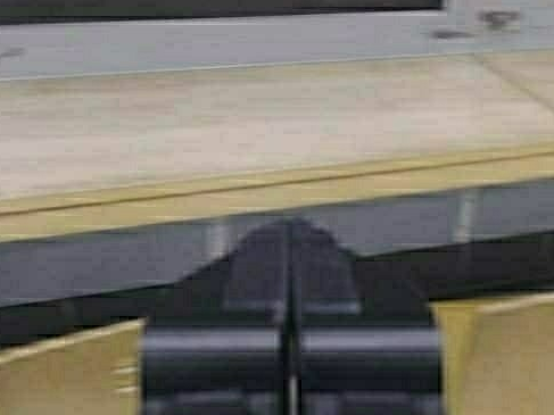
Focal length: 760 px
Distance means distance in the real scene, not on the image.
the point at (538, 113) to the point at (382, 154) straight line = 16.7 inches
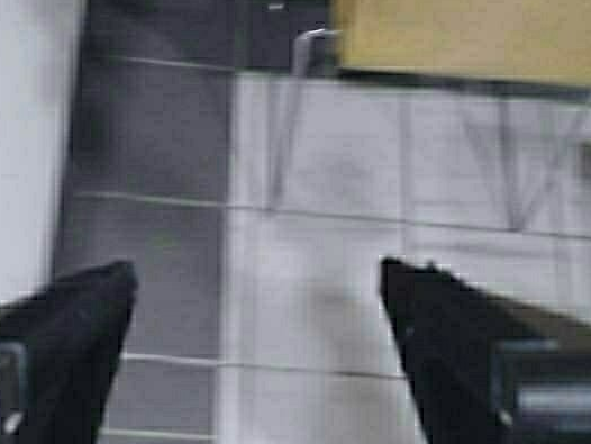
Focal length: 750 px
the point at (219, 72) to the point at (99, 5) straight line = 9.7 inches
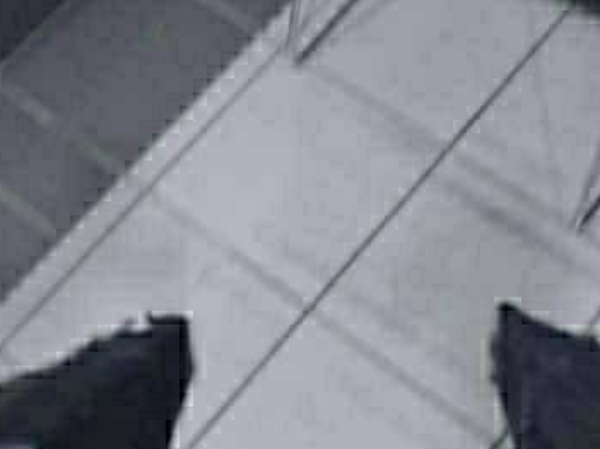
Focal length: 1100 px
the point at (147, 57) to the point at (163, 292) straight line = 12.9 inches
